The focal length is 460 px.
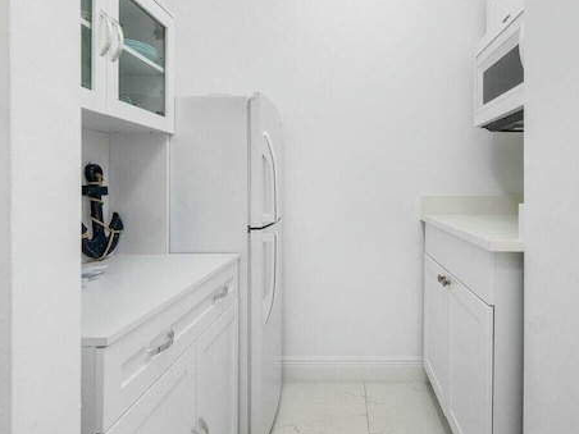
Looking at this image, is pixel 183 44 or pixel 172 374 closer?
pixel 172 374

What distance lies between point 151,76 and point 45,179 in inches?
51.7

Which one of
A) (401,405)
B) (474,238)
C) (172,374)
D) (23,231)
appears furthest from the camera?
(401,405)

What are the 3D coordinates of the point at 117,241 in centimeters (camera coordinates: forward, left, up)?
(178, 65, -9)

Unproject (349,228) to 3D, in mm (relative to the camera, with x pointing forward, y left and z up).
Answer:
(2658, -345, -65)

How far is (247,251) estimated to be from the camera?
6.29ft

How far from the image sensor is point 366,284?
2.67m

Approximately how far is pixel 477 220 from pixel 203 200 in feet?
4.19

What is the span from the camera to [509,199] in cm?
255

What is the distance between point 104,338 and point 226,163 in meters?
1.12

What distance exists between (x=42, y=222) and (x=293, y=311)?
2.14 m

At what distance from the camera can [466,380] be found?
5.46ft

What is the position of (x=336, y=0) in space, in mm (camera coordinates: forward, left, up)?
(2595, -269, 1244)

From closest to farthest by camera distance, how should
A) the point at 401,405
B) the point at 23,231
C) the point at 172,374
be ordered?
the point at 23,231
the point at 172,374
the point at 401,405

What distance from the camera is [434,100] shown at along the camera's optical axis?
2.57 metres

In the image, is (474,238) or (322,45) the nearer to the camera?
(474,238)

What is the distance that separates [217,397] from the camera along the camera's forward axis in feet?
5.32

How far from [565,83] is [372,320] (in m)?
1.89

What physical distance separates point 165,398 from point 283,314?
151cm

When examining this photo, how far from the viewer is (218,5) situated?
2.63 m

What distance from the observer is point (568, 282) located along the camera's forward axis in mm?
1025

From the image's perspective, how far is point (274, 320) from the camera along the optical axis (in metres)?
2.26

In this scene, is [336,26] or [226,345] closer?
[226,345]
